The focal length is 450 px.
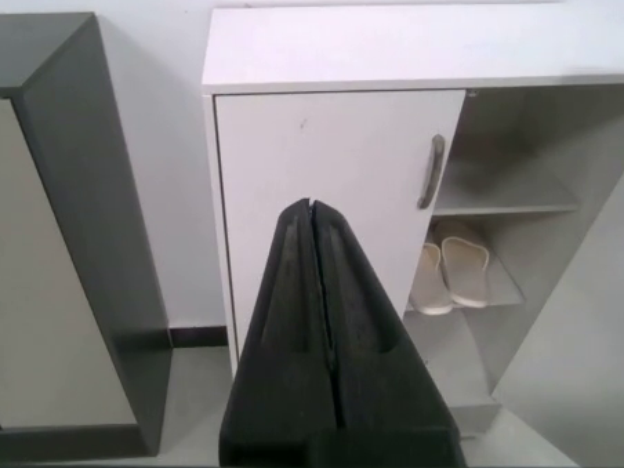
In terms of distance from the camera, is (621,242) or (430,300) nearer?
(621,242)

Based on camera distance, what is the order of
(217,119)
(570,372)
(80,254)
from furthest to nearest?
(570,372)
(80,254)
(217,119)

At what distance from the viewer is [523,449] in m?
0.917

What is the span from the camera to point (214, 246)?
0.869 metres

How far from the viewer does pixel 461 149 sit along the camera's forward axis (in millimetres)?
724

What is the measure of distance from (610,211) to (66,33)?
68.6 centimetres

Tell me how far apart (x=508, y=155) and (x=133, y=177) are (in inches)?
23.98

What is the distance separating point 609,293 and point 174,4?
0.689 m

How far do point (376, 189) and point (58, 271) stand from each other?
38.4cm

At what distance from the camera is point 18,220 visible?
46.1cm

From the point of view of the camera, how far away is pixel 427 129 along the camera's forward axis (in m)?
0.456

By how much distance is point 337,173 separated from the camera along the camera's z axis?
474 mm

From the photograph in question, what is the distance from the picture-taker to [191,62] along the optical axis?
2.110ft

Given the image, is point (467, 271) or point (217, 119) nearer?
point (217, 119)

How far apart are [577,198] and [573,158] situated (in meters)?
0.056

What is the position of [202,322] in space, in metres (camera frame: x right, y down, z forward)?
(-0.249, 0.200, 1.004)

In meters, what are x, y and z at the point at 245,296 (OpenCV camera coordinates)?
(-0.087, 0.080, 0.579)

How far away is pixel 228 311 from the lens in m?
0.593

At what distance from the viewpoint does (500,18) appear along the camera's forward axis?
1.891 ft

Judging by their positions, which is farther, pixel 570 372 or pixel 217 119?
pixel 570 372

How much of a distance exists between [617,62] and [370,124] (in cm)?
26.2

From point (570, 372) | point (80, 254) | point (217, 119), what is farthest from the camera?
point (570, 372)

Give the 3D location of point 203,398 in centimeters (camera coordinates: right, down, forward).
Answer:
(-23.4, 35.4, 95.0)
